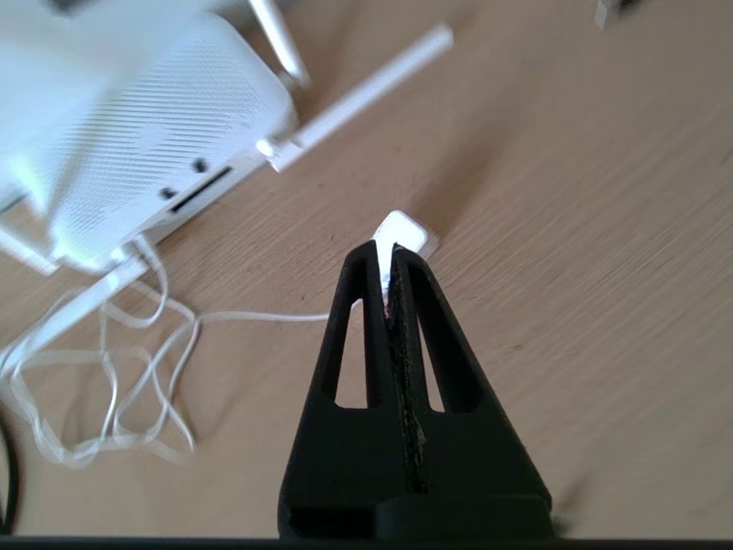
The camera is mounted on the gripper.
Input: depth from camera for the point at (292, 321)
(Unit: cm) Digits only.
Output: 35.1
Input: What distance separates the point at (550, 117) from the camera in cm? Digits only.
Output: 36.9
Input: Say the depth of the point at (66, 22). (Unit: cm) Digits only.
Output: 32.6
